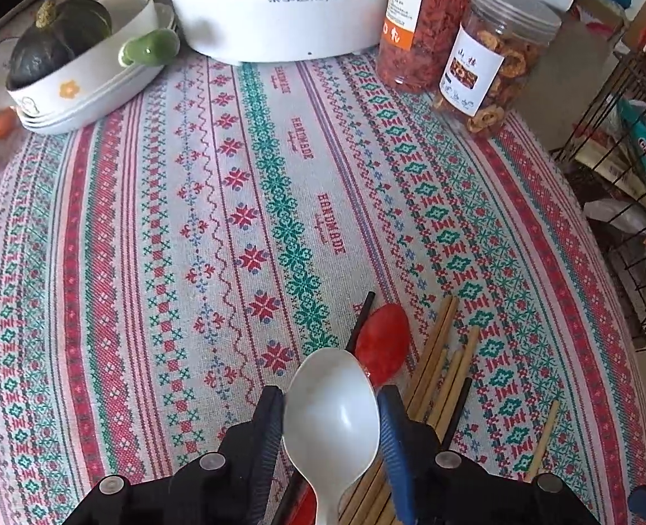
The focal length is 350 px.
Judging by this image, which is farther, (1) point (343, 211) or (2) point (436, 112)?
(2) point (436, 112)

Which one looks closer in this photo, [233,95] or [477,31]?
[477,31]

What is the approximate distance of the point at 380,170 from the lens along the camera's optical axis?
0.222 metres

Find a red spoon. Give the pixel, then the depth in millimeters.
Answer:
(387, 342), 173 millimeters

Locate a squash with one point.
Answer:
(56, 40)

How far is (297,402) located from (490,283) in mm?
139

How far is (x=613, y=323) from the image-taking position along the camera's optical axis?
0.577 feet

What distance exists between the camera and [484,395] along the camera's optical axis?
165mm

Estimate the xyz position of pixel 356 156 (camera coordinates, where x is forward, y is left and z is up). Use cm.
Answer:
(22.5, -2.2, 7.2)

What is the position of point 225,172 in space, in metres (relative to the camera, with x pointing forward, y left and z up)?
(0.217, 0.064, 0.061)

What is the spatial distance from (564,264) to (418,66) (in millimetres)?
182

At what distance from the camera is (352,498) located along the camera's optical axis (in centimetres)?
13.9

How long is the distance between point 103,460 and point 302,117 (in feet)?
0.866

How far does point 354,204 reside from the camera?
211 mm

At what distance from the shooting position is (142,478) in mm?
141

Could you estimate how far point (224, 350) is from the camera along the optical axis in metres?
0.174

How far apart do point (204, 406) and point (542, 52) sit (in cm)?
29.9

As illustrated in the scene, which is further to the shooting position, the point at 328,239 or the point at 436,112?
the point at 436,112

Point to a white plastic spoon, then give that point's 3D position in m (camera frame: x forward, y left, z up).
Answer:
(331, 422), at (0.114, -0.003, -0.057)

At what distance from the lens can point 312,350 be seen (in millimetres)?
176
